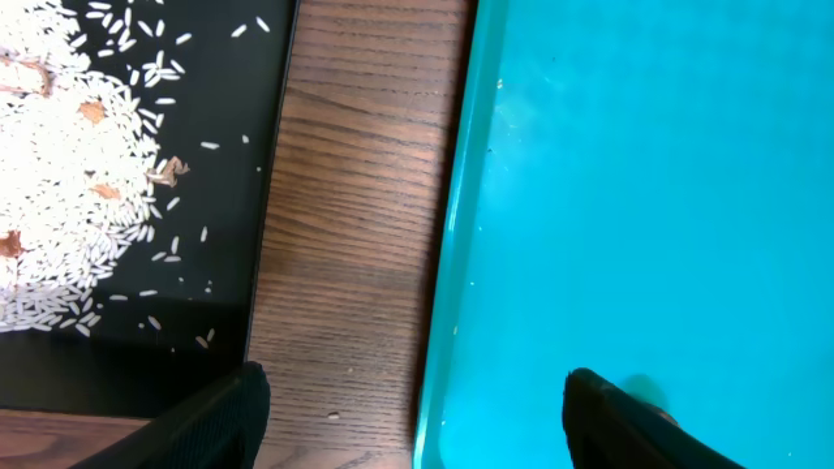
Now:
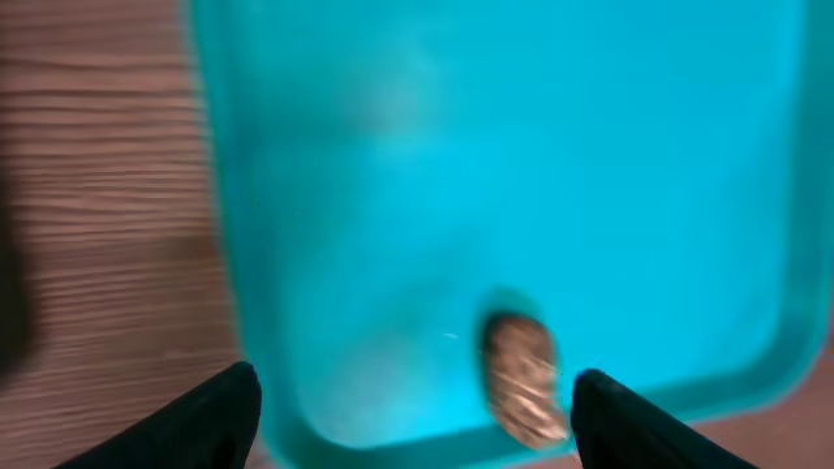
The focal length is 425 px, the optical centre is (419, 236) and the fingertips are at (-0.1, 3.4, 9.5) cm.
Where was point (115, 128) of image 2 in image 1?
[363, 163]
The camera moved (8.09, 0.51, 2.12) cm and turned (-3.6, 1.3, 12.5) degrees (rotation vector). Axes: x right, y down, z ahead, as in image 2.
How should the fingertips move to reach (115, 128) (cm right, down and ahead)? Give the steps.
In image 1: (363, 163)
Lens distortion: small
Without the rotation = (363, 163) rotated by (3.6, -1.3, -12.5) degrees = (335, 150)
Disparity in x = 335 − 115 = 220 px
Pixels from centre = 335 − 419 = -84 px
Depth = (focal length × move right − pixels from centre × move ahead) ÷ disparity = (425 × 8.09 − (-84) × 2.12) ÷ 220 = (3438.25 − (-178.08)) ÷ 220 = 3616.33 ÷ 220 = 16.4 cm
Right of the camera ≈ -11.9 cm
Down from the camera ≈ -4.3 cm
From the fingertips = (right, down, depth) − fingertips = (-11.9, -4.3, 16.4) − (-0.1, 3.4, 9.5) = (-11.8, -7.7, 6.9) cm
Between the fingers? no
